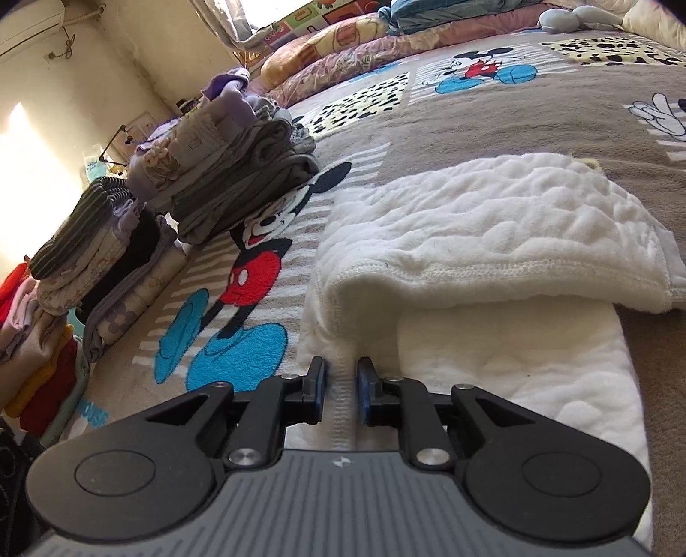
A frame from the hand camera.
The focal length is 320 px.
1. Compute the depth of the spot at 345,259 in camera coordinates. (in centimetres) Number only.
15.0
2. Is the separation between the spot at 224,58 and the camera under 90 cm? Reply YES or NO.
NO
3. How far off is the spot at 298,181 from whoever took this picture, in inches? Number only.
17.1
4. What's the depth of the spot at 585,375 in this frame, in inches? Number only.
3.4
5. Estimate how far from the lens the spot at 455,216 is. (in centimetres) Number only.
14.9
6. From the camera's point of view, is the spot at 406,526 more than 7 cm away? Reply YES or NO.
NO
